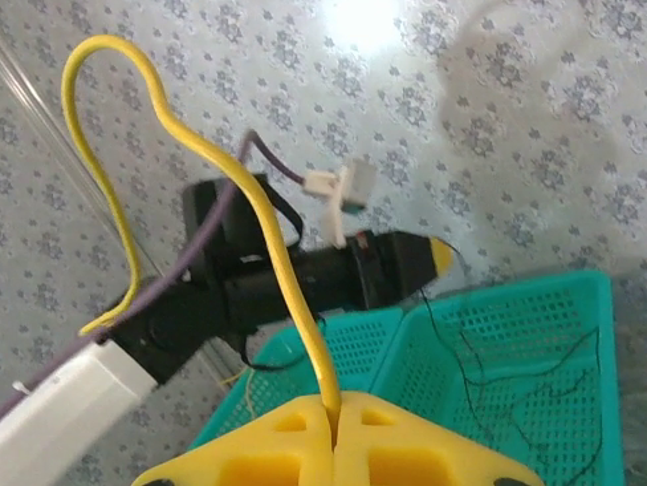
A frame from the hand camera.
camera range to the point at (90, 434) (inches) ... 13.9
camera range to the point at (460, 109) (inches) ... 23.1
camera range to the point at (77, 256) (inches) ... 35.3
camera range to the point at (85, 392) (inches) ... 13.7
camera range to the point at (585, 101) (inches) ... 20.7
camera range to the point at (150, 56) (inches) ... 29.1
